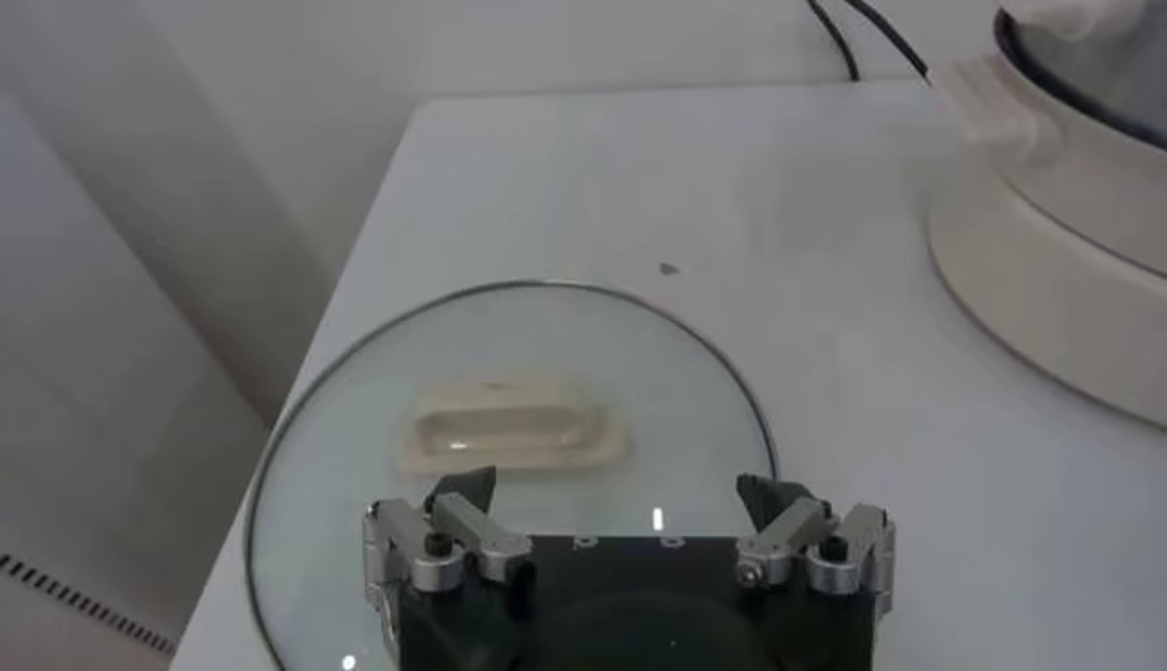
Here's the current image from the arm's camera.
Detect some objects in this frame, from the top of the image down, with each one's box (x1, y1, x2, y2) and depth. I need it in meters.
glass pot lid: [996, 2, 1167, 150], 0.270 m
glass pot lid: [244, 283, 777, 669], 0.316 m

